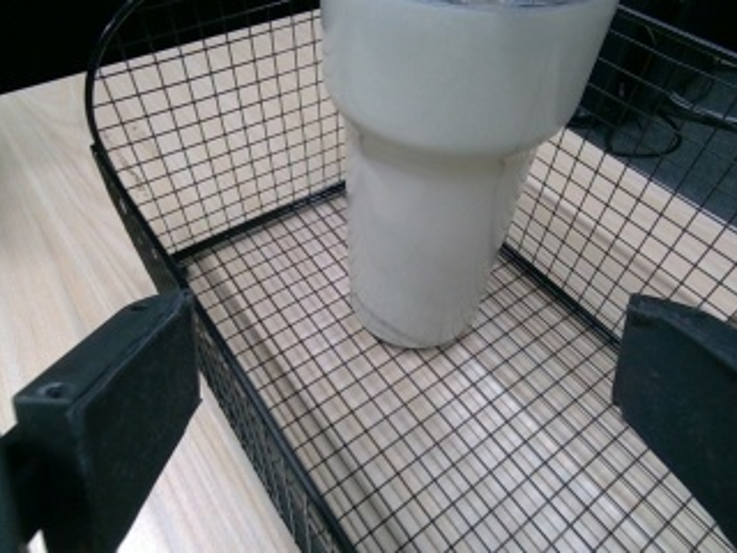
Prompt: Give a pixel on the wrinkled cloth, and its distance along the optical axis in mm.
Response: I don't see the wrinkled cloth anywhere in the frame.

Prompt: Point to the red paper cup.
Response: I can't see the red paper cup here.

